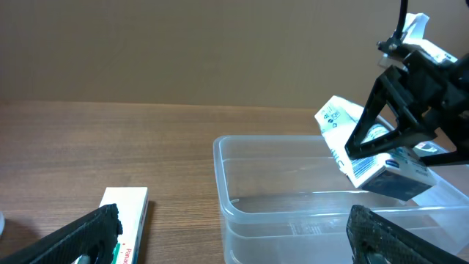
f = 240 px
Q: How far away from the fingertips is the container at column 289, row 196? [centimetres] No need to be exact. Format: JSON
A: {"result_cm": 28}
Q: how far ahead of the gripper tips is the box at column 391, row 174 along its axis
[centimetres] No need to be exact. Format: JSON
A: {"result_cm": 10}
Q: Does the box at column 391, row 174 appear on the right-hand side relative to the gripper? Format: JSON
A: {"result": true}
